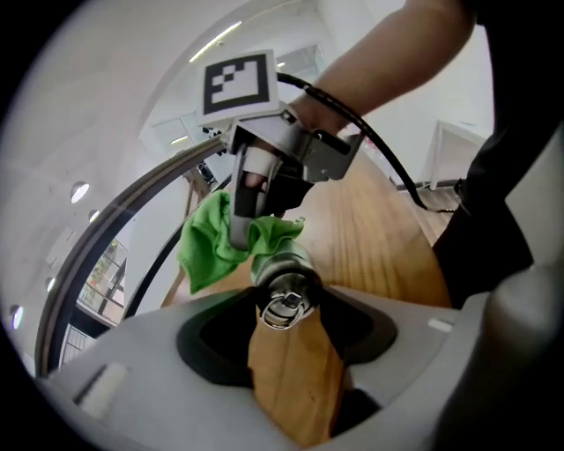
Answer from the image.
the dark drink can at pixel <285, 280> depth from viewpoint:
8.5 cm
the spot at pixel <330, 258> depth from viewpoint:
20.2 cm
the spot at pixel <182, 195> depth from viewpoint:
168.3 cm
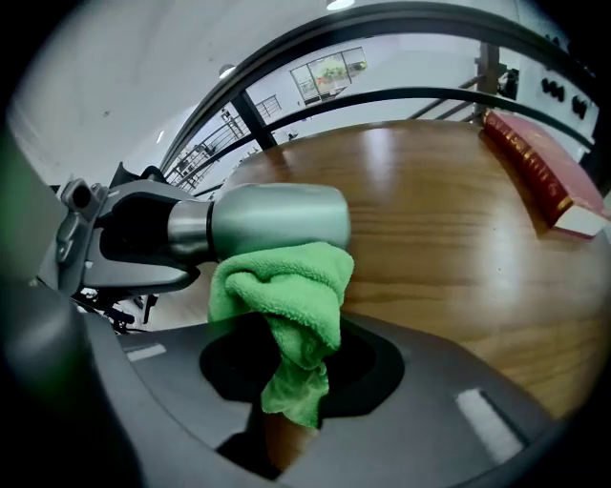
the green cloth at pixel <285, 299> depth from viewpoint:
6.6 cm
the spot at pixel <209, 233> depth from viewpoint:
8.0 cm
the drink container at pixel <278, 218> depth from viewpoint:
8.4 cm
